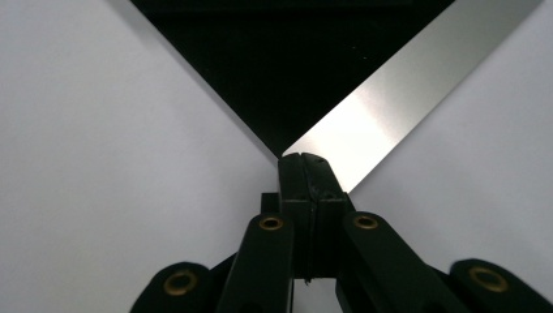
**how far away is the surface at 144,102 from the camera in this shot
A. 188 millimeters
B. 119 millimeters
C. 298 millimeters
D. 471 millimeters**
B. 119 millimeters

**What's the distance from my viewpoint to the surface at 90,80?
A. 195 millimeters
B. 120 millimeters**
B. 120 millimeters

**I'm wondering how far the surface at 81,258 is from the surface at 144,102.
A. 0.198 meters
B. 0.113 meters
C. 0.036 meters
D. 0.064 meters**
D. 0.064 meters

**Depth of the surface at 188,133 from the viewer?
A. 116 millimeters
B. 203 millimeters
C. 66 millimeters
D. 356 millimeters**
A. 116 millimeters

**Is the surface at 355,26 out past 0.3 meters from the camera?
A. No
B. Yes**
A. No

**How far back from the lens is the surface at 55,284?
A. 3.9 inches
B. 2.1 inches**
A. 3.9 inches

